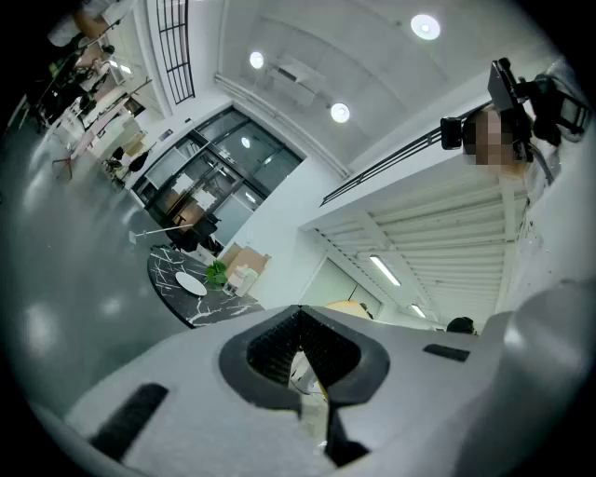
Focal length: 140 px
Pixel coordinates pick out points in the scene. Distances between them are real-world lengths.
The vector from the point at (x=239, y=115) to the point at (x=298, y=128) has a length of 2.40 metres.
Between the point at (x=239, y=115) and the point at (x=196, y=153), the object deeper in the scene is the point at (x=239, y=115).
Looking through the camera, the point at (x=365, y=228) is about 2.29 metres away.
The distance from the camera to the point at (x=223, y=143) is 3.79 metres.
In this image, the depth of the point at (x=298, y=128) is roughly 3.77 metres.
